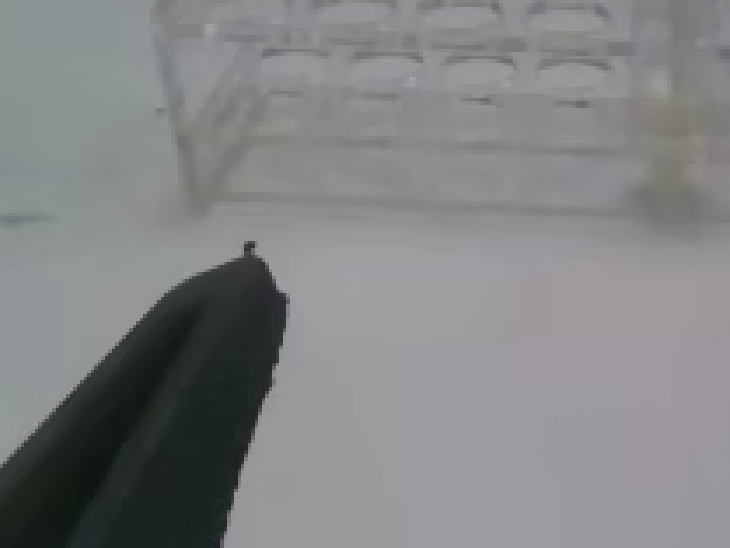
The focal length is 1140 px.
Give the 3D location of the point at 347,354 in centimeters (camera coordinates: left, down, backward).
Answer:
(0.4, 2.6, -36.6)

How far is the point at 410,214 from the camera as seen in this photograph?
425 mm

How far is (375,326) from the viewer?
0.38 meters

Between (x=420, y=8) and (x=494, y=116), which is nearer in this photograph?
(x=494, y=116)

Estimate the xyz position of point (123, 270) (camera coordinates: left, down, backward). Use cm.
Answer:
(7.9, 0.0, -41.6)

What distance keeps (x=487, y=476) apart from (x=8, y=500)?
9.19 inches

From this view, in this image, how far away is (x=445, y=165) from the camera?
43.1 cm

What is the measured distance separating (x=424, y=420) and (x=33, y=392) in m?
0.12

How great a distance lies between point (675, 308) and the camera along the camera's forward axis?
0.37m

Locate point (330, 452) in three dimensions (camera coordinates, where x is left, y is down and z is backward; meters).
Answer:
(0.009, 0.051, -0.331)

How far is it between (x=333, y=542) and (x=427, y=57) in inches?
6.86

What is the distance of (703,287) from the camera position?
0.37 metres

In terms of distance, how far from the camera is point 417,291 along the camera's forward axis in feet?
1.27

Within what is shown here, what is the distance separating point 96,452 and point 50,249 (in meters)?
0.34

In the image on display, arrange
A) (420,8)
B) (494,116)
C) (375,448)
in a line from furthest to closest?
(420,8), (494,116), (375,448)

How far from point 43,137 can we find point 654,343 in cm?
27.2

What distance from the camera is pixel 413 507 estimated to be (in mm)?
310

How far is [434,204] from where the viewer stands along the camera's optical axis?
427 mm

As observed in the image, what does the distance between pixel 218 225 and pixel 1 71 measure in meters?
0.17

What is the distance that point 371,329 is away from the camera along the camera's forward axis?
1.230ft

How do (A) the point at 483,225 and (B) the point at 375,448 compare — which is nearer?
(B) the point at 375,448

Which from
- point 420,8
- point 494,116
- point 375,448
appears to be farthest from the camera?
point 420,8
